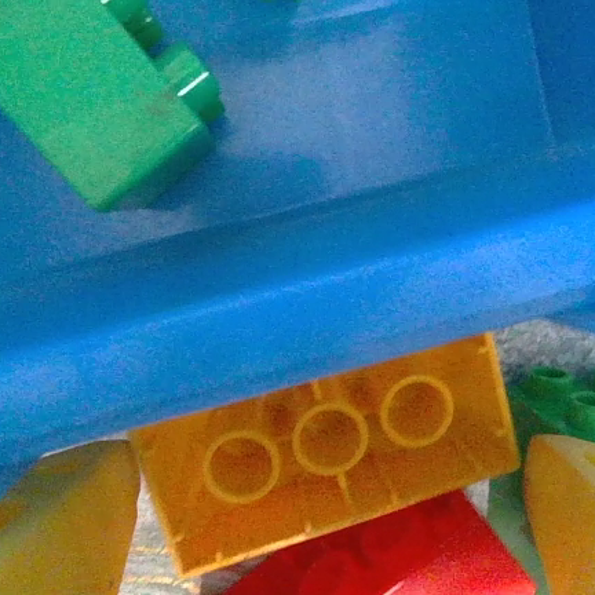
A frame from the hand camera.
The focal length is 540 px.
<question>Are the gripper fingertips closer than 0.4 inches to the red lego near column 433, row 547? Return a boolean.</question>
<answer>false</answer>
